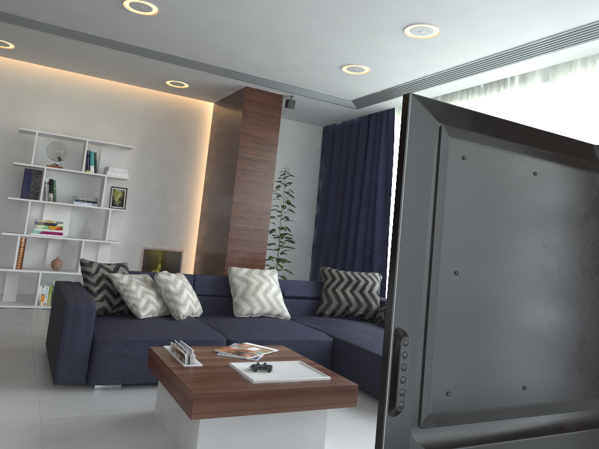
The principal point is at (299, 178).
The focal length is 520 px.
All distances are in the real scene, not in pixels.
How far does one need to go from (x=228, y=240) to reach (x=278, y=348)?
245 cm

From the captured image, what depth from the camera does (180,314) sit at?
12.2ft

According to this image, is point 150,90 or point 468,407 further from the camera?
point 150,90

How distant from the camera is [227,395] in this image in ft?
6.98

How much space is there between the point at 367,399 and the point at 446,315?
107 inches

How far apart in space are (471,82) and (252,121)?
227cm

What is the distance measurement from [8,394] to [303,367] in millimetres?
1616

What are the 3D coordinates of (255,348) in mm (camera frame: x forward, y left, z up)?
(2910, 245, -960)

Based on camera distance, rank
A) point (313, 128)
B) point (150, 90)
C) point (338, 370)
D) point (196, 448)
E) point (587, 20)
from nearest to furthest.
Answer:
1. point (196, 448)
2. point (587, 20)
3. point (338, 370)
4. point (150, 90)
5. point (313, 128)

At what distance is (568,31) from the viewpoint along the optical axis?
11.4 feet

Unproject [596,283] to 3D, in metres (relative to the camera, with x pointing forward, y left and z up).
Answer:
(1.14, -0.66, -0.23)

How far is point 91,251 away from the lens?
230 inches

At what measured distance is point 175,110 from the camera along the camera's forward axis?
20.9 ft

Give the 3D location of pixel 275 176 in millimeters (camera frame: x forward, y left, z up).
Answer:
(6856, 314, 21)

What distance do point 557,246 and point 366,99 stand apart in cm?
464

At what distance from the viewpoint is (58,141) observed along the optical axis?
217 inches

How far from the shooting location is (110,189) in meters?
5.97

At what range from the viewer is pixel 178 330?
11.2 feet

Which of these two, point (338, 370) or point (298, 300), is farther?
point (298, 300)

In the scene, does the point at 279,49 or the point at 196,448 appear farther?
the point at 279,49

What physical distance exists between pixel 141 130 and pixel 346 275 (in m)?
3.08

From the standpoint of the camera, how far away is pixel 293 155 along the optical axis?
7.00 meters

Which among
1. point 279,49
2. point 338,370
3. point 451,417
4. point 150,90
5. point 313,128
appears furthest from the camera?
point 313,128
